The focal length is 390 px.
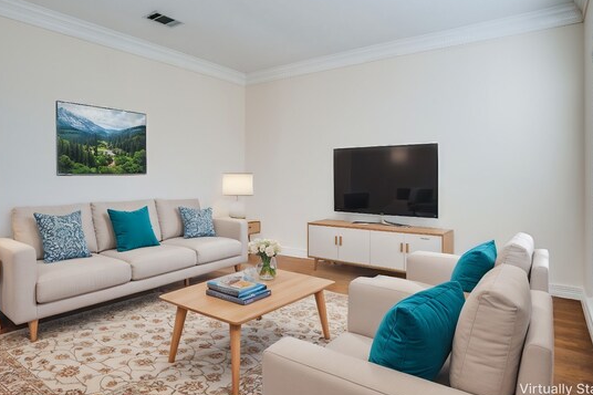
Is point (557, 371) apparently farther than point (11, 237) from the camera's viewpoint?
No

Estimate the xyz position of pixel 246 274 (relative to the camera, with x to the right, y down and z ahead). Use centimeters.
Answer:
(-37, 56, 286)

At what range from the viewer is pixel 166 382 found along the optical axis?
90.3 inches

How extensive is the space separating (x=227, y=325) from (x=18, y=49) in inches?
125

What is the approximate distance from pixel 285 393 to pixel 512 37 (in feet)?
13.5

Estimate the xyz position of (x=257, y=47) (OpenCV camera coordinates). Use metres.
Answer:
(-0.48, -1.84, 4.75)

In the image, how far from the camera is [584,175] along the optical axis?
3663mm

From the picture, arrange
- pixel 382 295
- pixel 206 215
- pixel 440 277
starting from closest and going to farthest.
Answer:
pixel 382 295 < pixel 440 277 < pixel 206 215

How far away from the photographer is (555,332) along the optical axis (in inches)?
119

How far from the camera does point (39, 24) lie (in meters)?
3.69

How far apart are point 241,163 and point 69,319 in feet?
11.2

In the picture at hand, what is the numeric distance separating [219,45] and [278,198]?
225cm

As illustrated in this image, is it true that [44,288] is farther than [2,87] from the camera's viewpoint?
No

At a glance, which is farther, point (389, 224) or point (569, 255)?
point (389, 224)

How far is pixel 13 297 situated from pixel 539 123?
15.5ft

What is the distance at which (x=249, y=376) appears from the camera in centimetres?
236

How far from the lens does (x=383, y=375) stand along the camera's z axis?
4.05 ft

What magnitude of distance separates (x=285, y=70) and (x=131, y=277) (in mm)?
3540

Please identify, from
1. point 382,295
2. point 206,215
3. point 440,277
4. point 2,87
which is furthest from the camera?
point 206,215

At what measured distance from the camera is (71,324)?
3.12 m

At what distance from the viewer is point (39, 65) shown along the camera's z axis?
373cm

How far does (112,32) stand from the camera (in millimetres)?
4209

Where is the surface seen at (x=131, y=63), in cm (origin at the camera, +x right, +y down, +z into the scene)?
(-193, -156, 450)
